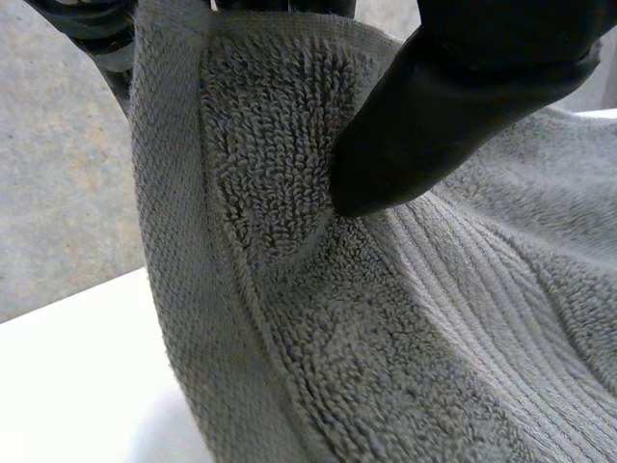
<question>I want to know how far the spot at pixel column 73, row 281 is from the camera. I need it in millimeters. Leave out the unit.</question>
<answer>529</answer>
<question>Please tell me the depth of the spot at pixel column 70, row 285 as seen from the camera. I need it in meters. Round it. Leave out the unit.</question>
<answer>0.53</answer>
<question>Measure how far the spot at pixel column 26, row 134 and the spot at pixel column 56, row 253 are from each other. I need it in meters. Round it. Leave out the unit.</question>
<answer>0.16</answer>
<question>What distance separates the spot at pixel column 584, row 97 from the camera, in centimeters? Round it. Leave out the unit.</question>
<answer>107</answer>
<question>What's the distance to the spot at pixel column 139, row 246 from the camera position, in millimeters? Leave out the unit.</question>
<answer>564</answer>
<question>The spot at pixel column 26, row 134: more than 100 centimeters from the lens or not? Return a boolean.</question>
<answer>false</answer>
